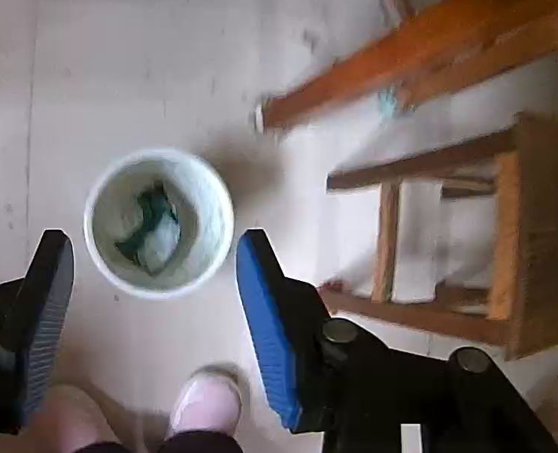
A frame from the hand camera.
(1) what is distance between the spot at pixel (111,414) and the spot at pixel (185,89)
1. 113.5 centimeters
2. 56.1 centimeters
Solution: 2
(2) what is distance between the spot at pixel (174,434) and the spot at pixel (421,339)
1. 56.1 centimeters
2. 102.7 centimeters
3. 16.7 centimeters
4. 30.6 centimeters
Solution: 1
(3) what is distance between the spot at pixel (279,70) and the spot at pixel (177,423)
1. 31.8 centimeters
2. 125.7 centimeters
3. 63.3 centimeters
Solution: 3
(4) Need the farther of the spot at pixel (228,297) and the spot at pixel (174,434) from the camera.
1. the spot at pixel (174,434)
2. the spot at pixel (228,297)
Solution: 2
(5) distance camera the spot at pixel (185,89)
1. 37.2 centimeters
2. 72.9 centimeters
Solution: 2
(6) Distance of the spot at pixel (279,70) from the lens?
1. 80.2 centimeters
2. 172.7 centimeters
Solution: 1
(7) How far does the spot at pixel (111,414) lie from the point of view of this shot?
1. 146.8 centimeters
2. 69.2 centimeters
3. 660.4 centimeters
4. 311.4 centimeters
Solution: 2
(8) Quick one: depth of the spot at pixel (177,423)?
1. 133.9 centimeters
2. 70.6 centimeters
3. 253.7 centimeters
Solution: 2
